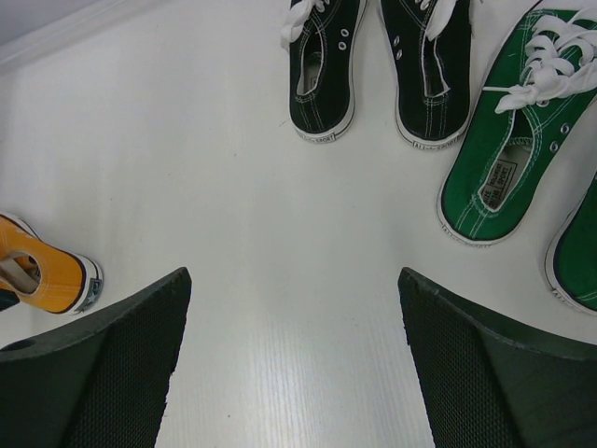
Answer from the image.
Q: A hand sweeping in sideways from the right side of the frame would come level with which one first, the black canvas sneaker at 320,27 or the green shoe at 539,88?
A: the green shoe
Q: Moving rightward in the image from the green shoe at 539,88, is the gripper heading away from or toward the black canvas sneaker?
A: away from
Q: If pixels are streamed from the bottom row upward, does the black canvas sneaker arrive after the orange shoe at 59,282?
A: yes
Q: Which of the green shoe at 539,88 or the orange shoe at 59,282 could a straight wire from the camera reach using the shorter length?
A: the green shoe
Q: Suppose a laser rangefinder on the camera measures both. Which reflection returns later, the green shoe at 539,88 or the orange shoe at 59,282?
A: the orange shoe
